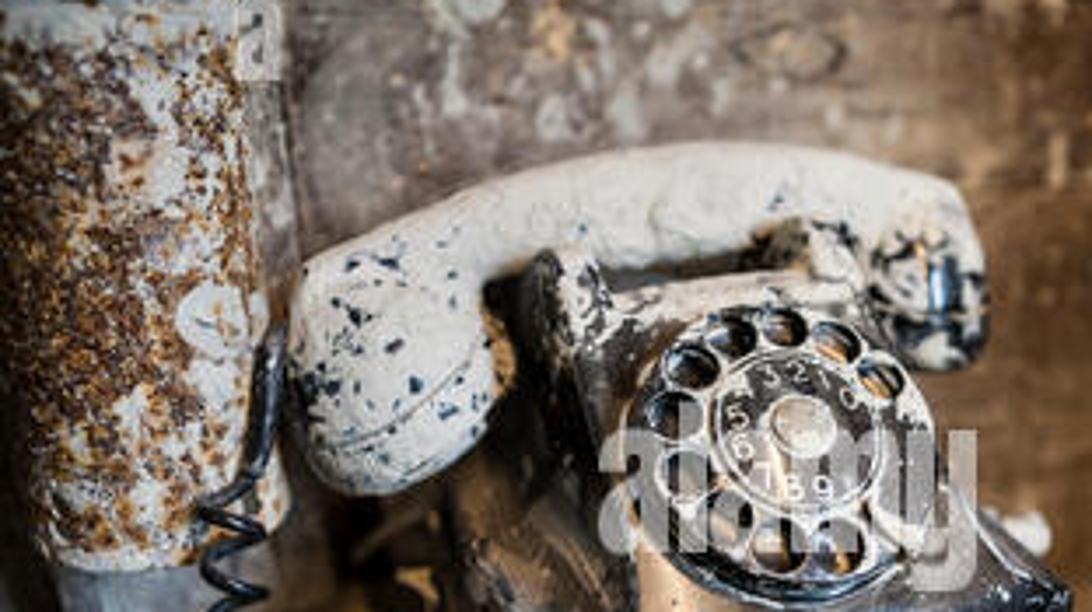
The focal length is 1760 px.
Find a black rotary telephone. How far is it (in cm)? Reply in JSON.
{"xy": [698, 522], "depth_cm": 46.8}
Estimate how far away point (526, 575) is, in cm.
48.7
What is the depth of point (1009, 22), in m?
0.635
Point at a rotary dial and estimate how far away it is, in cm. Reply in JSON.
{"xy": [778, 449], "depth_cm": 47.8}
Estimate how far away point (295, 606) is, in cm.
58.6
